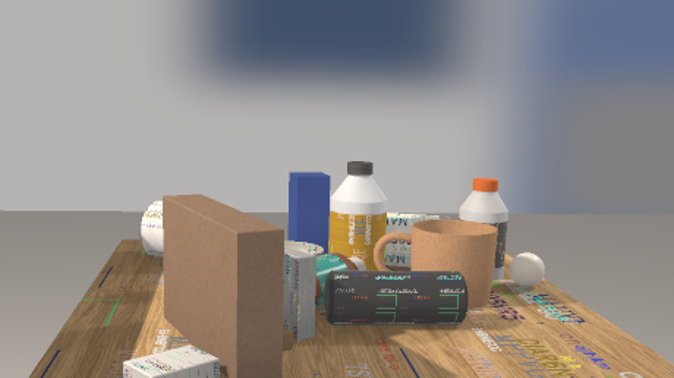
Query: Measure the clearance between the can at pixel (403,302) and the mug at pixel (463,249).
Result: 2.1 centimetres
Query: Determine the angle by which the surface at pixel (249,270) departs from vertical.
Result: 0°
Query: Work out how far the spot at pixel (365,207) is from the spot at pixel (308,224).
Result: 14.0 centimetres
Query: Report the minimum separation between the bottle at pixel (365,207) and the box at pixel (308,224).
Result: 6.2 centimetres
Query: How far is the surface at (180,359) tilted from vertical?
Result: 90°
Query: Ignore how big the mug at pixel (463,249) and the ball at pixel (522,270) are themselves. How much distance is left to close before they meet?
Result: 5.3 centimetres
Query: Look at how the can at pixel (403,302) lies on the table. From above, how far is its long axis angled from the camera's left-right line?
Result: 6°
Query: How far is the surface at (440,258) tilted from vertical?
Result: 1°
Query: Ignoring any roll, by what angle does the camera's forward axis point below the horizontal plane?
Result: 8°
